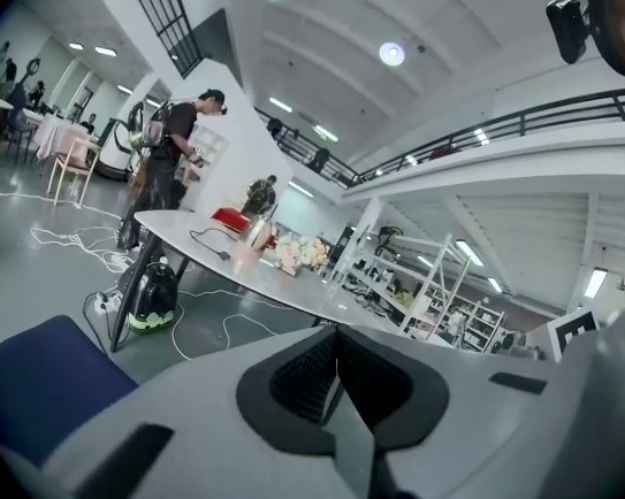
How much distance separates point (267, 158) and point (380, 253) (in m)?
3.220

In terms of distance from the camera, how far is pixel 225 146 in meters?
3.347

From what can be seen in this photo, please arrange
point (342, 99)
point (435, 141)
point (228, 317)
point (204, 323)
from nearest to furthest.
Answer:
point (204, 323)
point (228, 317)
point (435, 141)
point (342, 99)

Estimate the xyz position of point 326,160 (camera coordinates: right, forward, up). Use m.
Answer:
(0.436, 5.508, 3.055)

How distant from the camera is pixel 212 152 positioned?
3.295 m

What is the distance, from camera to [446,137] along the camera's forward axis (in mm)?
2278

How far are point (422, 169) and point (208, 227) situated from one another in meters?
2.873

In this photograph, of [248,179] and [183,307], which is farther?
[248,179]

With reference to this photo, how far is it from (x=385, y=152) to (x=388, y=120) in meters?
1.254

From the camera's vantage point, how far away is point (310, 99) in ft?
19.391

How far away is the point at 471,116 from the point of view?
250.1 cm

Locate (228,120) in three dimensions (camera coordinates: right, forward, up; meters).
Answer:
(-1.983, 3.221, 2.903)

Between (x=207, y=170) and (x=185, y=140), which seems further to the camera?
(x=207, y=170)

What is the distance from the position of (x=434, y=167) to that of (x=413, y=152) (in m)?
1.637

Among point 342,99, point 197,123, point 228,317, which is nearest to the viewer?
point 228,317

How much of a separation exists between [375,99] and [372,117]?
835mm

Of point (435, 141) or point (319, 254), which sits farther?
point (435, 141)

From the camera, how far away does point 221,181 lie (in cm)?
350.9

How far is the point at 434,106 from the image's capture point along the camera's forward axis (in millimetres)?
3025

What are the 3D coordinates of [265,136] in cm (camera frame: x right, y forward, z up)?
(-114.5, 355.6, 261.3)

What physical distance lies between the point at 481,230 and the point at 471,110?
299.1 centimetres

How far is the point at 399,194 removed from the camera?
2.831 meters

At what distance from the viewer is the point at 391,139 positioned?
4.688 metres
